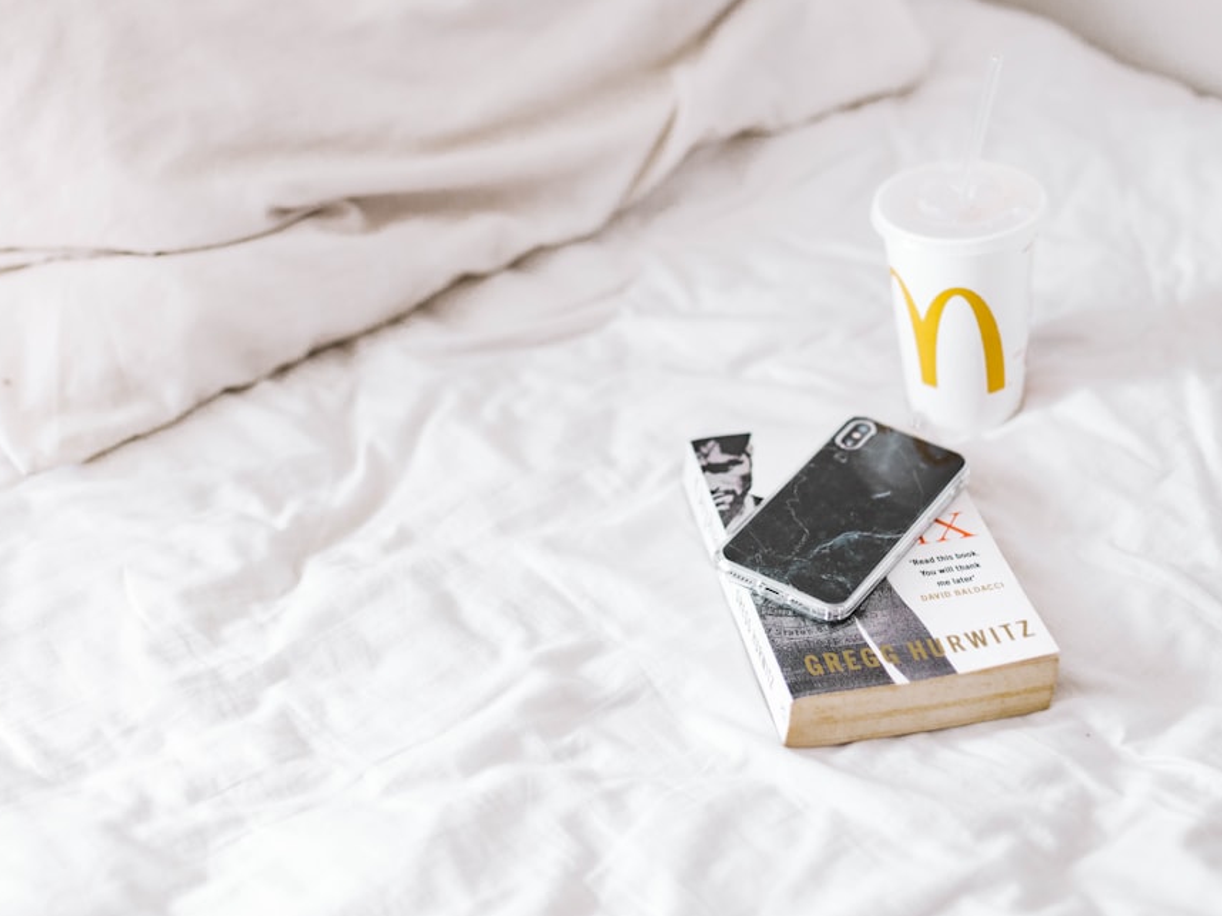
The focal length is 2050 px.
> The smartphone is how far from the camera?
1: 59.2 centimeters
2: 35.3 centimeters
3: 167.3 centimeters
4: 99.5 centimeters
4
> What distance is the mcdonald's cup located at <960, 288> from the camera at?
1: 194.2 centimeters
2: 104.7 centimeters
2
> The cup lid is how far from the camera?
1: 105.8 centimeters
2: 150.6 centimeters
1
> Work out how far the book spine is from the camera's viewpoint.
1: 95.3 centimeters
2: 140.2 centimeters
1
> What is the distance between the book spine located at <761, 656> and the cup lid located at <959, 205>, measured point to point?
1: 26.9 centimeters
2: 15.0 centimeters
1
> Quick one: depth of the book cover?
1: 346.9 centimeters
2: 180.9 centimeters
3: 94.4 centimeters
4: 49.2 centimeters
3
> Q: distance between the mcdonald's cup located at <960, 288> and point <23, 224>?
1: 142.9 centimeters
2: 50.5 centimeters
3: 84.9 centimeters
2
